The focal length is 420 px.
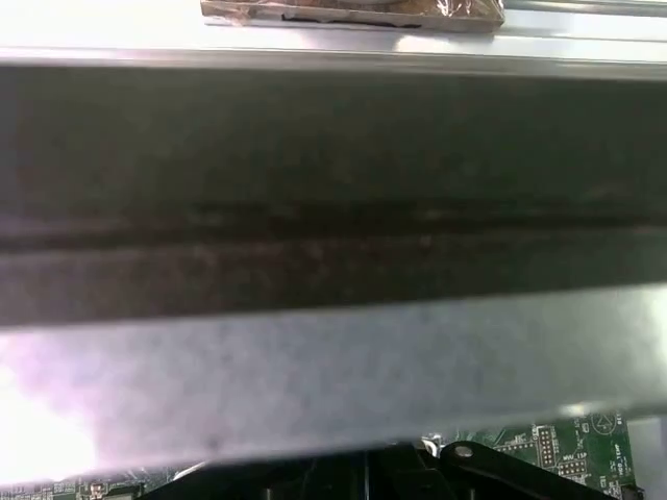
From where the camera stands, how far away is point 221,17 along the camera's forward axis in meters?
0.204

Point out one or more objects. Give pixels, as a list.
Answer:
- grey case wall (335,366)

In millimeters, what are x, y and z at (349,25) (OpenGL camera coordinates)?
(10, 120, -215)

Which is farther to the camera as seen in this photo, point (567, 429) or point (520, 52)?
point (520, 52)

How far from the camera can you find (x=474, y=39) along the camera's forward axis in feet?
0.741

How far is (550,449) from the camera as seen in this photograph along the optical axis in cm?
17.6

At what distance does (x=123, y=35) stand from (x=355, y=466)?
219 mm

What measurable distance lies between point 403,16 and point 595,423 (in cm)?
21.6

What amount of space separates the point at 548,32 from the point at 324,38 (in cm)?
13.1

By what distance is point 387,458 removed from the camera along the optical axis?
0.100 metres

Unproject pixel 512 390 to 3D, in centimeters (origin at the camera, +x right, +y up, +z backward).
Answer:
(4.8, -3.6, -10.9)

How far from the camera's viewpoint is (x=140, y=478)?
0.496ft

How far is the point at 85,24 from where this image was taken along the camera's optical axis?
19.9 cm

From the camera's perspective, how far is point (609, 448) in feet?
0.593

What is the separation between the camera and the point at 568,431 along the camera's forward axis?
0.179 meters

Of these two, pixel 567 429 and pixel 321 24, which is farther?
pixel 321 24

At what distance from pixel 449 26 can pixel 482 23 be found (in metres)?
0.017

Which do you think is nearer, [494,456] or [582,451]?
[494,456]
